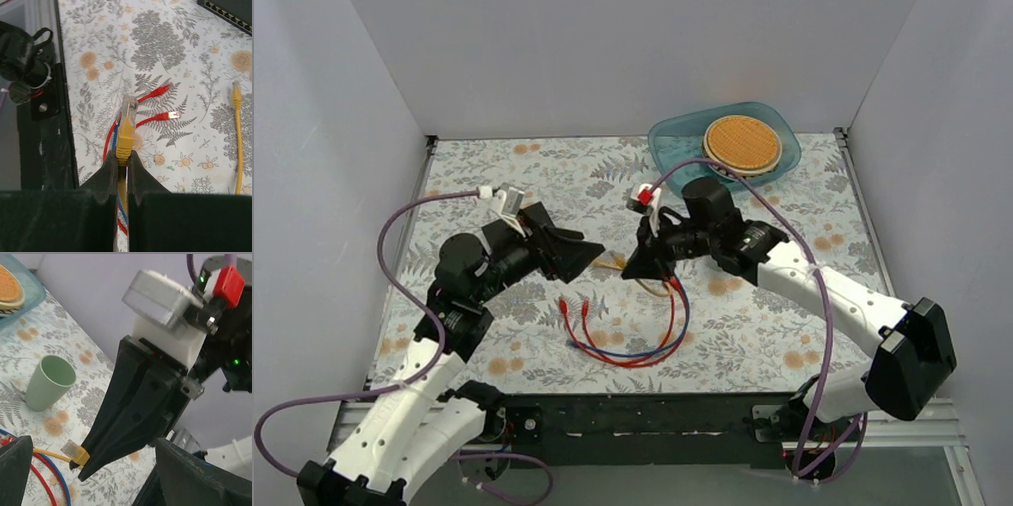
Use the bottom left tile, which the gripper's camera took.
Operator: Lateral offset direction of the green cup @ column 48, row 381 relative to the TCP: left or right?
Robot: Left, no doubt.
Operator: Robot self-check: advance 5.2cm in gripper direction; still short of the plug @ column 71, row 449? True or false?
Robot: false
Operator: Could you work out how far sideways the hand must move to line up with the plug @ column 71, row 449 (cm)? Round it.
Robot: Approximately 2cm left.
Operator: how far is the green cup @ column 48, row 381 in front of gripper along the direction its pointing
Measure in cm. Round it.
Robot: About 25cm, forward only.
